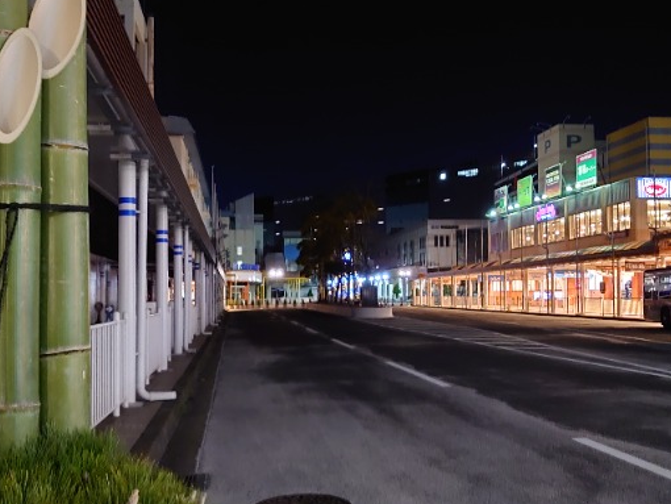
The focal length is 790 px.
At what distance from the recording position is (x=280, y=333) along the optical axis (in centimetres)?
3440

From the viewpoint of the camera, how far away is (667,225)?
67.3m

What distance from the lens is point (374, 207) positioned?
72.7 meters

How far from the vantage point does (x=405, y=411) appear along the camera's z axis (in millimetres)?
11807

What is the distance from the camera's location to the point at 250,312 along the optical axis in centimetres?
7170

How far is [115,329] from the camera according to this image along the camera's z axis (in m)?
10.1

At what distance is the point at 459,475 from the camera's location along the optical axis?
7641mm

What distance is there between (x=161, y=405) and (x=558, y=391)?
6.62 m

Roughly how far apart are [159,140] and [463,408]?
690 centimetres

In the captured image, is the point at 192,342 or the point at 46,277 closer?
the point at 46,277

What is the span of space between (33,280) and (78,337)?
1.37 feet

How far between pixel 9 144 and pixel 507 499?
16.5 feet

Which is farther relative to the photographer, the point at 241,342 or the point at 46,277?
the point at 241,342

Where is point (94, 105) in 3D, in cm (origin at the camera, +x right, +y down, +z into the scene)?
(-283, -171, 925)

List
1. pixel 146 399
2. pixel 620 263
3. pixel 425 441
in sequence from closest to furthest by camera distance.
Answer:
1. pixel 425 441
2. pixel 146 399
3. pixel 620 263

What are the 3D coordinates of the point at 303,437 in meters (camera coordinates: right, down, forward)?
(-0.40, 2.32, 9.94)

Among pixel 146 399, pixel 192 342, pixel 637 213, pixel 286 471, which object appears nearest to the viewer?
pixel 286 471

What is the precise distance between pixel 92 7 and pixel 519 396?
29.3 ft

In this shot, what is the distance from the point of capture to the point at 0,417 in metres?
3.52

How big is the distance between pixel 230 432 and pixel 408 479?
3.51 m

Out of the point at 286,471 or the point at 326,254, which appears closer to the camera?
the point at 286,471

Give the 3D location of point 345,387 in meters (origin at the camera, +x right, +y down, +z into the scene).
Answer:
(0.18, 2.54, 14.89)

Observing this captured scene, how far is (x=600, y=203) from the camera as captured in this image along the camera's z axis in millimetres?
72621
